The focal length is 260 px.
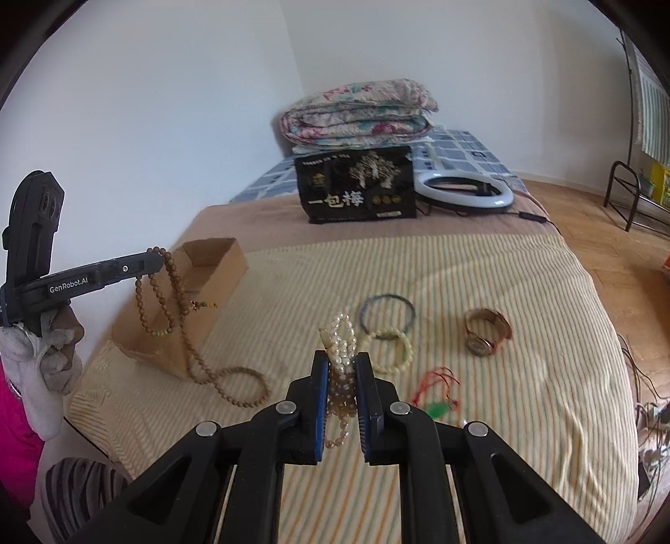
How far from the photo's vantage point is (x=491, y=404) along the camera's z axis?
210 mm

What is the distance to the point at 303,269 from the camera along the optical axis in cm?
42.6

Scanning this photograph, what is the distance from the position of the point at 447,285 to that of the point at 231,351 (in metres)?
0.312

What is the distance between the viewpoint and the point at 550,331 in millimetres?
244

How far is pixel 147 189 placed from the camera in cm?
52.9

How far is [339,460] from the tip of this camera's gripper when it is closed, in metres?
0.146

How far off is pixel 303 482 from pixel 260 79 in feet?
4.726

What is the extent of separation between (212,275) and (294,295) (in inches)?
5.12

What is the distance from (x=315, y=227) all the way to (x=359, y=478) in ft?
1.520

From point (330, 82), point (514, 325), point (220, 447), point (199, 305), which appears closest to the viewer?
point (220, 447)

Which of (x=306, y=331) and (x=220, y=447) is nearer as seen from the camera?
(x=220, y=447)

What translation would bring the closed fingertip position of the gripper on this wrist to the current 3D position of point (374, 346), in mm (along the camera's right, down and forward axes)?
(43, 29, 165)

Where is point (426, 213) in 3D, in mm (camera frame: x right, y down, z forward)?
(187, -162, 501)

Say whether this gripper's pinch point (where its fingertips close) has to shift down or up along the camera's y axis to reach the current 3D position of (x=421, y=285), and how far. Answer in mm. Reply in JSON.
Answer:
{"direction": "up", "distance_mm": 44}

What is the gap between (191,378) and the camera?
305 mm

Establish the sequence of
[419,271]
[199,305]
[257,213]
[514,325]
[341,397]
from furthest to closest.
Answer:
[257,213] > [419,271] > [199,305] > [514,325] > [341,397]

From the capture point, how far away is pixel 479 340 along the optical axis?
0.247 metres

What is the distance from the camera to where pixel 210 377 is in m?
0.301

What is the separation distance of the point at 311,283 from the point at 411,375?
20.9cm

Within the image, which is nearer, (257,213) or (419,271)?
(419,271)

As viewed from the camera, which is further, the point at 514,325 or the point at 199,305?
the point at 199,305

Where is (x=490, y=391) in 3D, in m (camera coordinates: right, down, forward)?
(0.161, 0.105, 0.220)

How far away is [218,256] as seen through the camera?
1.544ft

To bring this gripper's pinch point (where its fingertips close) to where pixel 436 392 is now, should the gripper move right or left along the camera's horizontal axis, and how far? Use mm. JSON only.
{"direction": "right", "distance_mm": 102}

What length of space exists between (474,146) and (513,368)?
3.665 ft

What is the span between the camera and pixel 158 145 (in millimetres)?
525

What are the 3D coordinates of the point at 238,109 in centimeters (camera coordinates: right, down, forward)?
(-40.8, -75.5, 82.0)
